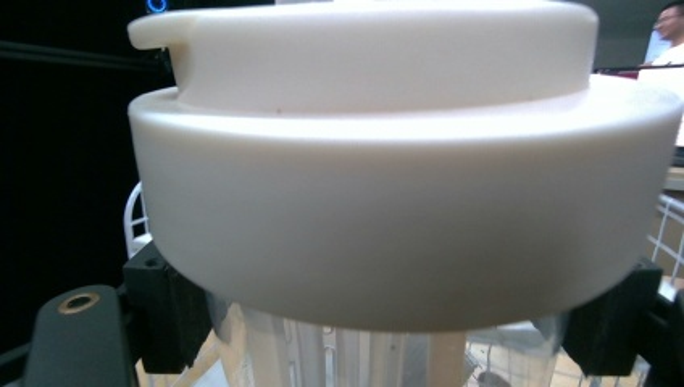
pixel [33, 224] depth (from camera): 970 mm.
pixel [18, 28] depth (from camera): 890 mm.
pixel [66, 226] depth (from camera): 1061 mm.
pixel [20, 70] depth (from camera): 905 mm.
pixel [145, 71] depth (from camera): 1278 mm.
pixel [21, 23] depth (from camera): 894 mm.
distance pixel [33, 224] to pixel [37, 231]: 24 mm.
